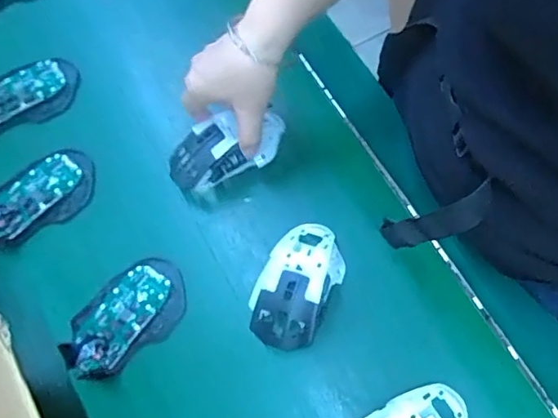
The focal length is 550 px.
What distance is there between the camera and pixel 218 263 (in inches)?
21.03

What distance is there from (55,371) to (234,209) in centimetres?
20.6

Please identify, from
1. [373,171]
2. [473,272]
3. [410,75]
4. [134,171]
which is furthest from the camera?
[134,171]

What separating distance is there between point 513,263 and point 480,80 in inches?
6.09

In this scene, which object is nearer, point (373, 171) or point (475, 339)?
point (475, 339)

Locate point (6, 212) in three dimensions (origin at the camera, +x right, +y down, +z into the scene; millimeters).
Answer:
(-250, 5, 580)

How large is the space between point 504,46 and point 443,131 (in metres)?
0.138

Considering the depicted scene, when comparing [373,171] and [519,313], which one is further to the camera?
[373,171]

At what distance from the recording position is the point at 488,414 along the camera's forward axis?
0.432 m

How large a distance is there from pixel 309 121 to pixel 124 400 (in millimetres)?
316

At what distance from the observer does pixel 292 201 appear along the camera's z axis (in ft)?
1.799

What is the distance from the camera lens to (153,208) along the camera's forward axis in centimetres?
57.8

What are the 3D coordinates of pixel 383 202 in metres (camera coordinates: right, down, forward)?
(0.103, -0.007, 0.532)

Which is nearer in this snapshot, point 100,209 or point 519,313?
point 519,313

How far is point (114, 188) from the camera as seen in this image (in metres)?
0.590

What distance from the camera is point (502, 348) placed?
1.496 ft

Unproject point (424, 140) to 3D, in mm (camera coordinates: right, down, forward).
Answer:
(119, -57, 440)

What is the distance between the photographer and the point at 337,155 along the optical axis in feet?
1.850

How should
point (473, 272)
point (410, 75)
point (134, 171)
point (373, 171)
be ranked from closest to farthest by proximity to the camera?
point (410, 75) → point (473, 272) → point (373, 171) → point (134, 171)

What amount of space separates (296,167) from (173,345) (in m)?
0.205

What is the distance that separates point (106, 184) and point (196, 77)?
17.1cm

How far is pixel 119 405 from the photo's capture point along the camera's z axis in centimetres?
49.6

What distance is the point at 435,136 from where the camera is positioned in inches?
16.14
